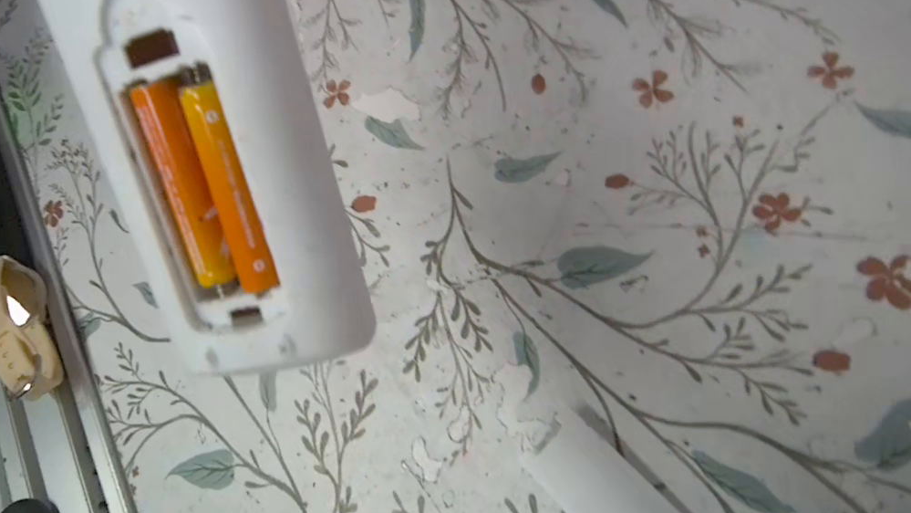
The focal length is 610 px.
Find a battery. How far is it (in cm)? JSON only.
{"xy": [210, 131], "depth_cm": 11.9}
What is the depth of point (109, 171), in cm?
12.8
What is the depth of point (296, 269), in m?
0.125
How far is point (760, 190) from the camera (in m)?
0.206
